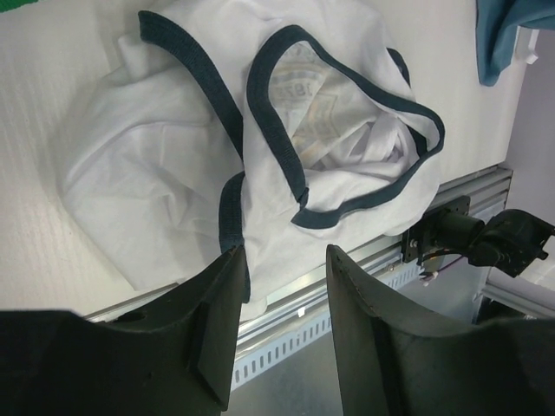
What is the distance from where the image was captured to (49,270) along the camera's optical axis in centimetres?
22.9

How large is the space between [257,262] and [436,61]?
379 millimetres

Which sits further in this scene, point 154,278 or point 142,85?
point 154,278

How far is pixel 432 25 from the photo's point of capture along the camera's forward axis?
1.368 feet

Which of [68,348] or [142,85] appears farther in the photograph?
[142,85]

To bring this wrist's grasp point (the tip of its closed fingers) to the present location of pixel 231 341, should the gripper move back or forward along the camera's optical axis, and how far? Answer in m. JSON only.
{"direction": "back", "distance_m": 0.034}

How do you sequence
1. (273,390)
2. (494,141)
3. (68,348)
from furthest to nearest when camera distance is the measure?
1. (494,141)
2. (273,390)
3. (68,348)

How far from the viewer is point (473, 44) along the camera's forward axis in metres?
0.493

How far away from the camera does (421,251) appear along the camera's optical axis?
0.535 metres

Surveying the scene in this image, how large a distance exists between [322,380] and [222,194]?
0.386 metres

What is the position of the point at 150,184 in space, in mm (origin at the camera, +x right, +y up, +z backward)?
(-84, 16, -216)

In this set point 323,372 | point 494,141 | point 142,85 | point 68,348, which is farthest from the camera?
point 494,141

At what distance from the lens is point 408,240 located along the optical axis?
0.514 m

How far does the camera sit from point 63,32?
198 mm

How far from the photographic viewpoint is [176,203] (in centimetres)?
23.2

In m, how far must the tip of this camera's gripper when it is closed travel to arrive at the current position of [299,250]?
0.140

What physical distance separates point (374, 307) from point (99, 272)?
0.235m

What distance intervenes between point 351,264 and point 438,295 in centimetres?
62.7

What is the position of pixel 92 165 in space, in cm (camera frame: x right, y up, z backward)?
(-11.3, 2.6, -20.0)

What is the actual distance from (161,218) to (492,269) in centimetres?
82.4

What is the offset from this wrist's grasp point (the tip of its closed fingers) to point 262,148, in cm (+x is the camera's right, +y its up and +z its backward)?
(-1.3, 5.7, -6.4)

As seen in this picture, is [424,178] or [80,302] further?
[424,178]

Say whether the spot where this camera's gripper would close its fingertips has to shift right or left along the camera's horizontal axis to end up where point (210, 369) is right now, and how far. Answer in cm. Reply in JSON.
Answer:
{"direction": "left", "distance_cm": 1.9}

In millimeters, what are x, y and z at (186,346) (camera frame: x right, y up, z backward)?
(-19, -28, -67)

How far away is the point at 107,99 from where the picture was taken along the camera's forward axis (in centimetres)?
20.3

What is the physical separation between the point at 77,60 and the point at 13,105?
0.045 m

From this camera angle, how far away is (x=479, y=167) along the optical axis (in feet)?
2.078
